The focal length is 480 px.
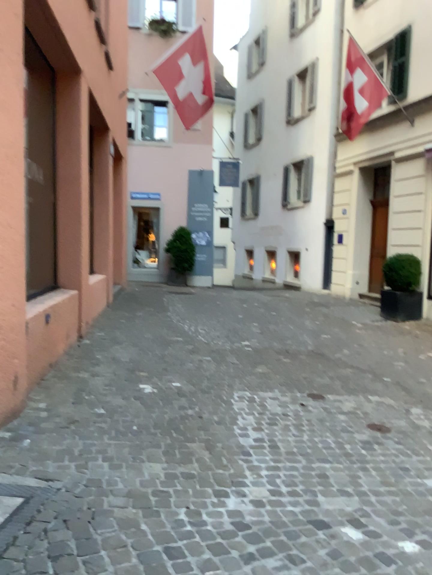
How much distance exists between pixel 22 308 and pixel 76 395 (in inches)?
39.4

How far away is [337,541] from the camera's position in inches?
88.7

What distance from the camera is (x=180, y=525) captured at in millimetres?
2225

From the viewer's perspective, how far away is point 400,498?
2.75 m

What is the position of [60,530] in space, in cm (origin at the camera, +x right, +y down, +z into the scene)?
(-68, 110, 210)

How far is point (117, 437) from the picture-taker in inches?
125

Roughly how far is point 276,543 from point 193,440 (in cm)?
119

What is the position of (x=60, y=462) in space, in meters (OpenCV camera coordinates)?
(-0.89, 1.04, 2.73)

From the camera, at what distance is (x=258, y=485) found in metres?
2.73

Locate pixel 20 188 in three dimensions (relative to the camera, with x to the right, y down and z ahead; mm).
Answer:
(-1320, -628, 3225)

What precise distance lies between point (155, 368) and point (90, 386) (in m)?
0.92

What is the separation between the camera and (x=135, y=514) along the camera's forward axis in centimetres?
227

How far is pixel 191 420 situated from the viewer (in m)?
3.66

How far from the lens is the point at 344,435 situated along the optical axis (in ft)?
12.0

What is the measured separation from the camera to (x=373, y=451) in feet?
11.2

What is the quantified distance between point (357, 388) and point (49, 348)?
3122mm

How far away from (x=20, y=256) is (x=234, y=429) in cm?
198
